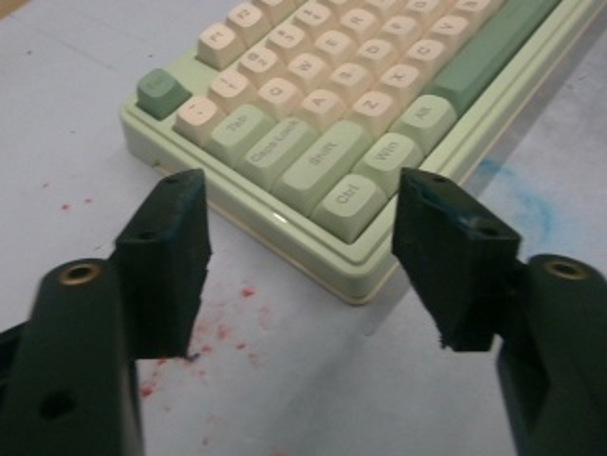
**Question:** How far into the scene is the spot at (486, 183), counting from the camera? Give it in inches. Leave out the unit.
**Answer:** 7

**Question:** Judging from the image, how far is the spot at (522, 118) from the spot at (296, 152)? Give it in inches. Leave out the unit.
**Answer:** 4

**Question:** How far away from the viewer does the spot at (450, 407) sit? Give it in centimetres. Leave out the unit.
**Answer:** 13

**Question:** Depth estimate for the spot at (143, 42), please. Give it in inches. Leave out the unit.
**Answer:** 11

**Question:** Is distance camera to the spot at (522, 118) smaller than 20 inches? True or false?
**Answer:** true

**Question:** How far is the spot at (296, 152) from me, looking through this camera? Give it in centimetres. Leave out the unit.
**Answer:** 16

